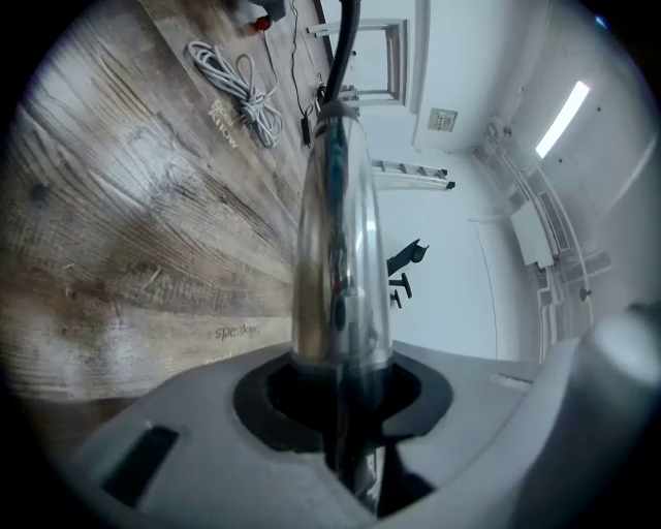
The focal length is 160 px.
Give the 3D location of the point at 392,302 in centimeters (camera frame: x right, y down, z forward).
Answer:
(72.7, 53.0, 186.5)

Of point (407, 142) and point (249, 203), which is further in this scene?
point (407, 142)

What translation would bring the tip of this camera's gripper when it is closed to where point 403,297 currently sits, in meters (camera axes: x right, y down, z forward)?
(0.855, 0.415, 1.752)

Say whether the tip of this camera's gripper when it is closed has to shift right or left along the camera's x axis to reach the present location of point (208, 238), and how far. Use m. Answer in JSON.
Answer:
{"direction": "left", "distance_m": 0.196}

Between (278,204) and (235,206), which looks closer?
(235,206)

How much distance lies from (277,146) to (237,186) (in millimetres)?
236

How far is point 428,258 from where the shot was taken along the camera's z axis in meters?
1.95

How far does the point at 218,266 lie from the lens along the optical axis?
0.693ft

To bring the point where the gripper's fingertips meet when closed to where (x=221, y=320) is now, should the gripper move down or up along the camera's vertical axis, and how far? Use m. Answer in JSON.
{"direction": "down", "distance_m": 0.043}

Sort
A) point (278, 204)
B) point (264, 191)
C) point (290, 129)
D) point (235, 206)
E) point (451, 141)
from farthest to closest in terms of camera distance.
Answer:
point (451, 141) > point (290, 129) > point (278, 204) > point (264, 191) > point (235, 206)

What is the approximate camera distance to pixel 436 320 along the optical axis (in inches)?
66.52

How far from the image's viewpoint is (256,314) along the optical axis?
29.6 centimetres

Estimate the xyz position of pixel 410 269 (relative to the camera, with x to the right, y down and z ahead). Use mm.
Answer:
(998, 119, 1952)

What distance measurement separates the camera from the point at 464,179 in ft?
7.33

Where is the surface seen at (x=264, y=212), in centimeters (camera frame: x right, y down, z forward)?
(-16.6, -11.3, 34.1)

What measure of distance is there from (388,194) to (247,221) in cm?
253.9

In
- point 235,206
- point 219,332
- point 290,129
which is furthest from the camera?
point 290,129

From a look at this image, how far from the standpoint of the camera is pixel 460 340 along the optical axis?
1548 millimetres

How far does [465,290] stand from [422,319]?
73.5cm

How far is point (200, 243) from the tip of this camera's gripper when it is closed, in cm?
22.3

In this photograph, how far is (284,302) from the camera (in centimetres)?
41.9

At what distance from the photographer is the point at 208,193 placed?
18.6cm

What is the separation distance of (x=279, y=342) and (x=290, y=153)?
1.965 feet

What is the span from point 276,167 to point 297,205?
6.82 inches

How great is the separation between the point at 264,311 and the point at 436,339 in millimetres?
2102

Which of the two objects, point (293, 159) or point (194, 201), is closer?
point (194, 201)

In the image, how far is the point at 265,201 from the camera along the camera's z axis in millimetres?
345
